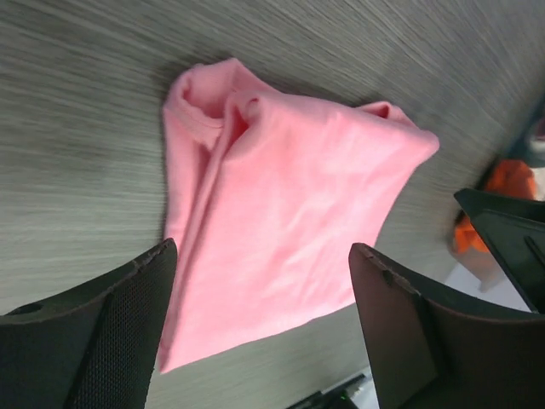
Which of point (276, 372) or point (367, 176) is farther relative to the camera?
point (276, 372)

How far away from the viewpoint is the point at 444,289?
0.300ft

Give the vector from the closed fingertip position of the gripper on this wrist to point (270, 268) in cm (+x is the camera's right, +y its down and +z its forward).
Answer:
(0.1, 2.7, 9.3)

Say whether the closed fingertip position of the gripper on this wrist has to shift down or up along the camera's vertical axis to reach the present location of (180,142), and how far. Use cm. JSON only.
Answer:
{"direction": "up", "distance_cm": 5.0}

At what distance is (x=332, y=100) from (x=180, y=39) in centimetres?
11.5

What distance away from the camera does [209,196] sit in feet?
0.600

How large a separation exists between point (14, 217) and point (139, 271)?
85 millimetres

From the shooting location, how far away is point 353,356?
60.4 centimetres

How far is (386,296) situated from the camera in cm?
10.5

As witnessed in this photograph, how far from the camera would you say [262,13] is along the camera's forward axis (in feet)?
0.548

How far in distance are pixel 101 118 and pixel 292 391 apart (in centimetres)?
47.9

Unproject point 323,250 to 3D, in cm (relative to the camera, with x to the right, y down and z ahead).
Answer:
(4.1, 3.6, 27.2)

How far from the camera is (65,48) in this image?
0.127 metres

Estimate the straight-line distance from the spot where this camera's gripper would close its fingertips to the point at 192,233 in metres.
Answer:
0.063

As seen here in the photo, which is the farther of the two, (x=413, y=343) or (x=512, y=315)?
(x=413, y=343)

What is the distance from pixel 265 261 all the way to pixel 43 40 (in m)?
0.169

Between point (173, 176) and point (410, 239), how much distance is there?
38.2 cm

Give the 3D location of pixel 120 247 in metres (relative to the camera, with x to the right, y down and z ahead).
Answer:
(-0.086, 0.023, 0.187)

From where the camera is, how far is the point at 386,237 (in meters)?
0.408

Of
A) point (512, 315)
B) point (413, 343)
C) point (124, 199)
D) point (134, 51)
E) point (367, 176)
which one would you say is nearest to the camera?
point (512, 315)

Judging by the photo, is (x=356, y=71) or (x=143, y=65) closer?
(x=143, y=65)

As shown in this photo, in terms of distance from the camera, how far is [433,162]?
0.382 meters

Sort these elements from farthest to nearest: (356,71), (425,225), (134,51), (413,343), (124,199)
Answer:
(425,225)
(356,71)
(124,199)
(134,51)
(413,343)

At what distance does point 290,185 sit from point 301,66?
2.80 inches

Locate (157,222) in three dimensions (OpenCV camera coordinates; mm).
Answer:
(-67, 10, 194)

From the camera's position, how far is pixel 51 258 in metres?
0.166

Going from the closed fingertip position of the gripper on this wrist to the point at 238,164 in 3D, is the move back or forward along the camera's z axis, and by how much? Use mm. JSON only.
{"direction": "forward", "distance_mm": 23}
